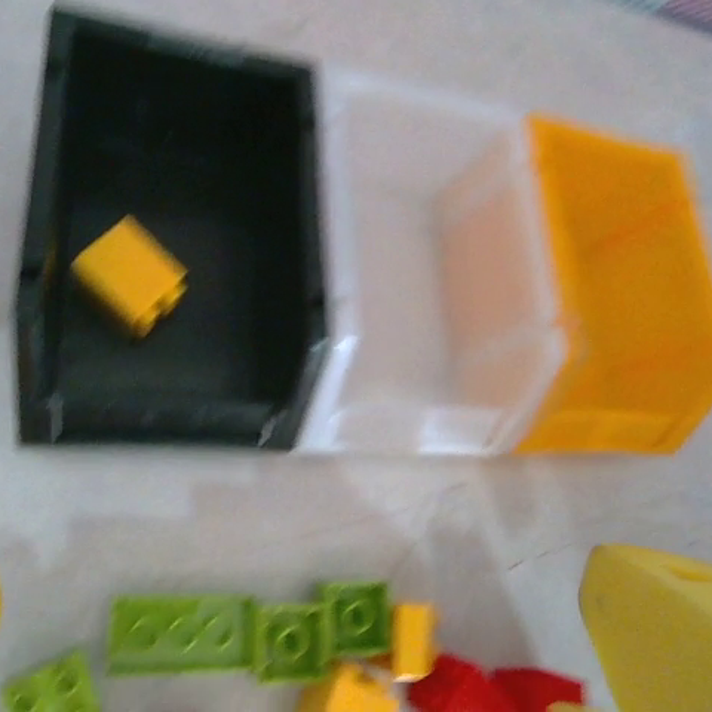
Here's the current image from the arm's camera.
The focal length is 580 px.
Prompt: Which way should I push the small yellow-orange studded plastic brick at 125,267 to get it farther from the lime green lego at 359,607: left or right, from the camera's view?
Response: left

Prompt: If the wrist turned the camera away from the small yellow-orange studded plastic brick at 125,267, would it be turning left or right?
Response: right

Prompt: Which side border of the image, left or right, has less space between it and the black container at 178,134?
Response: left

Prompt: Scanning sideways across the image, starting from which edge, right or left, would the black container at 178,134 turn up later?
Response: right

